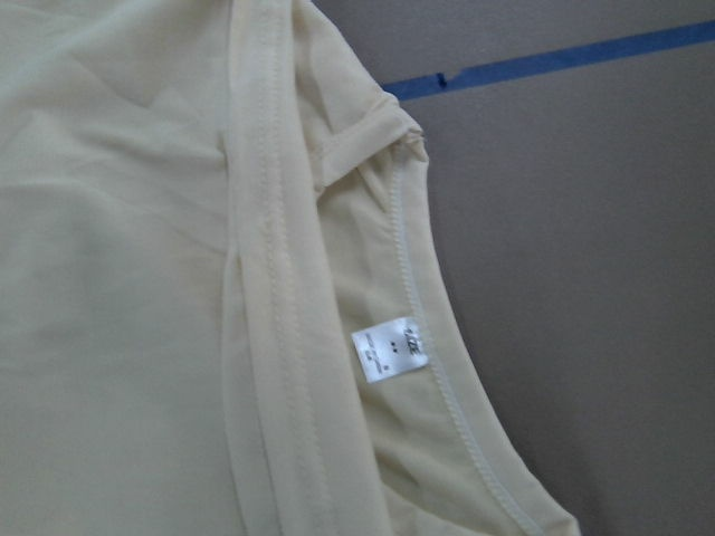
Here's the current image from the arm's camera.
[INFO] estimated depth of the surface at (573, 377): 20.1 centimetres
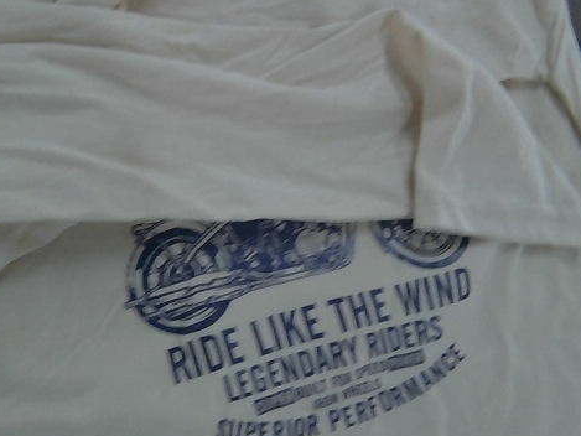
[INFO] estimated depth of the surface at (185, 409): 26.2 centimetres
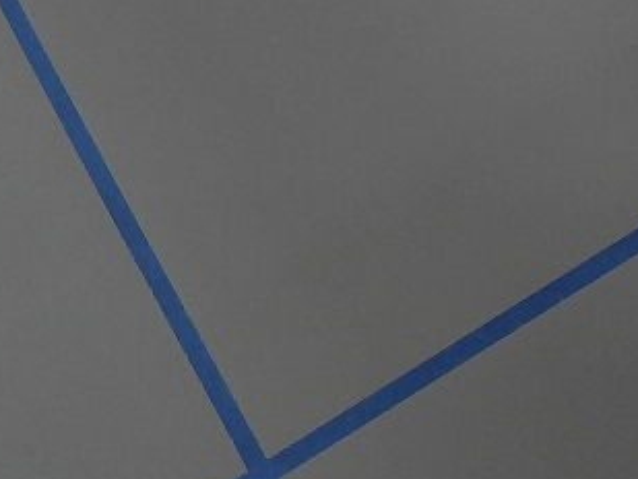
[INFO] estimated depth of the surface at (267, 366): 45.8 centimetres
